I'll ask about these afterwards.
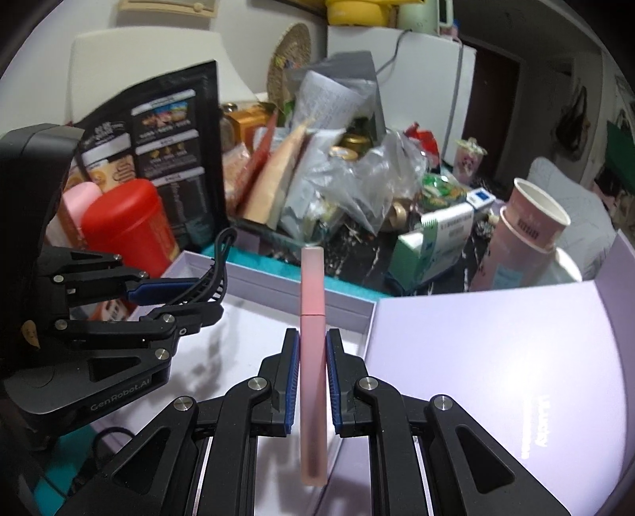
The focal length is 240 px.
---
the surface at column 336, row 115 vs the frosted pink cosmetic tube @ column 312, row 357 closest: The frosted pink cosmetic tube @ column 312, row 357
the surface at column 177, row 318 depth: 4.9 inches
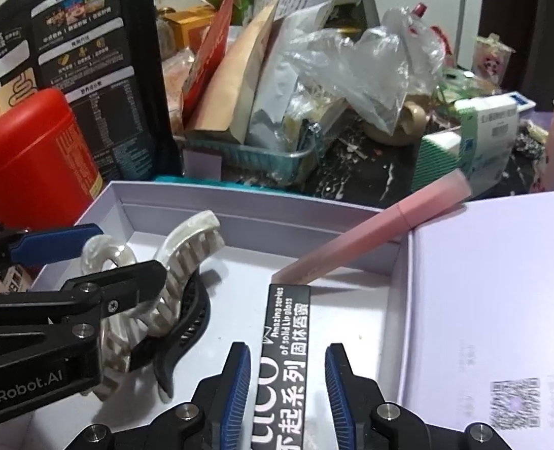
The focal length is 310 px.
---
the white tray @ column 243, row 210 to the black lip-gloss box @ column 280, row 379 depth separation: 2.4 inches
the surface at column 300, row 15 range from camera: 9.6 inches
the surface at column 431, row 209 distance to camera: 5.9 inches
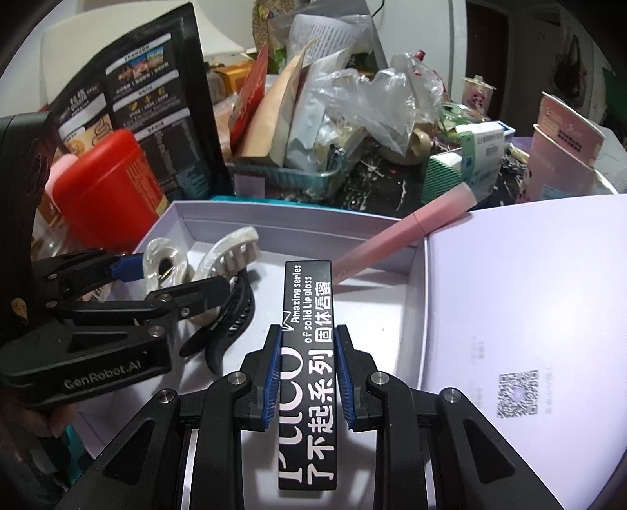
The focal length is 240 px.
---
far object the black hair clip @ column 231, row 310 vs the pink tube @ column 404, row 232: The black hair clip
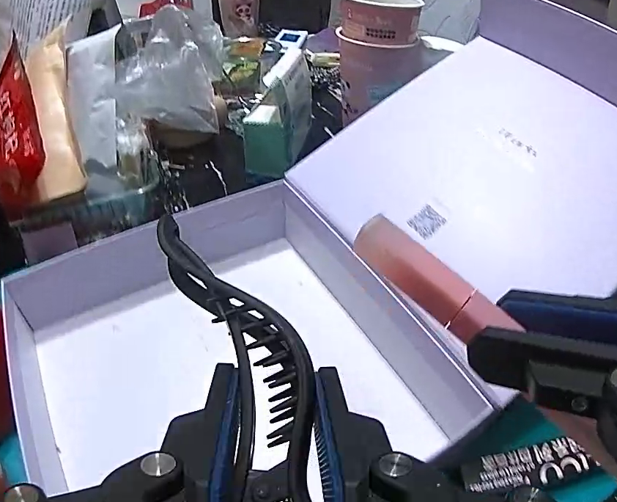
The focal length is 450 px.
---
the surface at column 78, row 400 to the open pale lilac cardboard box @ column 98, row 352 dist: 1.5 inches
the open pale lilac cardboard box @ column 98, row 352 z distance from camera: 11.0 inches
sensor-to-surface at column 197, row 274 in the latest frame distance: 5.0 inches
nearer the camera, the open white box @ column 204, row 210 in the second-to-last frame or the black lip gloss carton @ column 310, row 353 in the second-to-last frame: The black lip gloss carton
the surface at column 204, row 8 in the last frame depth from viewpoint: 35.1 inches
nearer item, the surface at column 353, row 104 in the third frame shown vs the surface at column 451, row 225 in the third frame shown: The surface at column 451, row 225 in the third frame shown
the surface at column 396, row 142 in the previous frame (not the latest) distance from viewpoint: 8.0 inches
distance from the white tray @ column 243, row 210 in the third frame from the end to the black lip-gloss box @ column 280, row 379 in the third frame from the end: 4.3 inches
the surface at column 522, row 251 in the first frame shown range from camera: 7.7 inches
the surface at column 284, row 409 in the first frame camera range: 2.8 inches
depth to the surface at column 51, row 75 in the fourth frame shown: 12.8 inches
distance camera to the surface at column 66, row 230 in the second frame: 5.7 inches
